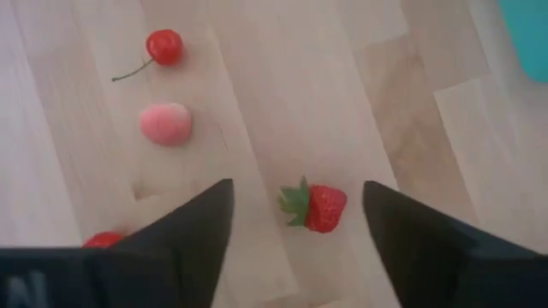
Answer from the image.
the strawberry at pixel (316, 206) L-R distance from jaws: 0.016 metres to the right
forward distance from the fingertips along the approach axis to the strawberry at pixel (316, 206): 0.063 metres
